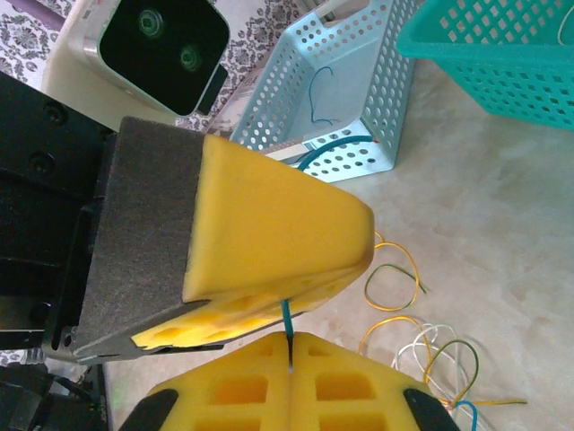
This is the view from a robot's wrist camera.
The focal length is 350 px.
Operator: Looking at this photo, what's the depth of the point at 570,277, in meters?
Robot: 0.215 m
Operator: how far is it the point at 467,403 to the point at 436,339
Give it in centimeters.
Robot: 4.3 cm
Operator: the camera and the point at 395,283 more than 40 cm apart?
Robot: no
